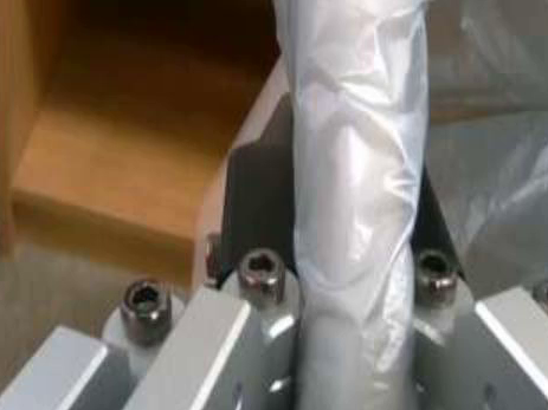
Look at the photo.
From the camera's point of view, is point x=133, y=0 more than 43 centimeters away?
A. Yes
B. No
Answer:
A
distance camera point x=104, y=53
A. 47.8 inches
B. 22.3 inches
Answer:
B
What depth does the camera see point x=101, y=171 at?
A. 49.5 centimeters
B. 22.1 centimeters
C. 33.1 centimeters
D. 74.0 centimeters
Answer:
A
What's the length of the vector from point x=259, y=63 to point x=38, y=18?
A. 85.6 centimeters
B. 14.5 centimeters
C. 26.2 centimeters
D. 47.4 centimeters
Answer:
C
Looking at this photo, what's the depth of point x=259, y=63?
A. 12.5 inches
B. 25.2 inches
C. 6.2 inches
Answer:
B
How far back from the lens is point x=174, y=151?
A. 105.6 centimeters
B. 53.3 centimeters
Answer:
B
